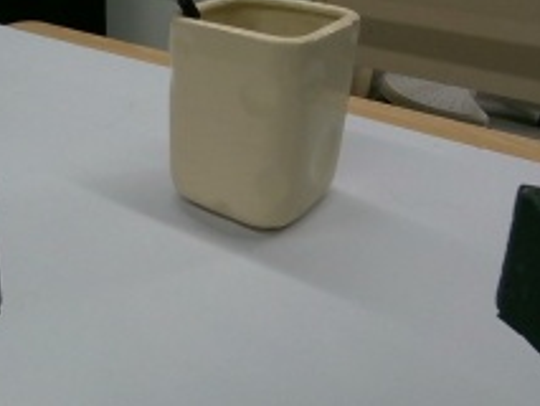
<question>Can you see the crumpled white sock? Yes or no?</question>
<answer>no</answer>
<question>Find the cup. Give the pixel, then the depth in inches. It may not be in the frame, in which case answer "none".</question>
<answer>(259, 110), 10.2 inches</answer>
